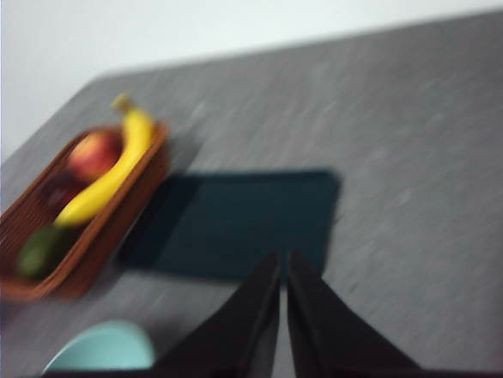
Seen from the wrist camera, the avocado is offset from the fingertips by 28.2 cm left.
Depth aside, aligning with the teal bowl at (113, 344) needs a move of 15.5 cm left and 20.7 cm down.
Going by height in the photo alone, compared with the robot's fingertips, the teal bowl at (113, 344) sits lower.
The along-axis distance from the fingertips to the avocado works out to 29.8 cm.
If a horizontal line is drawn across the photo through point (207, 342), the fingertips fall above it.
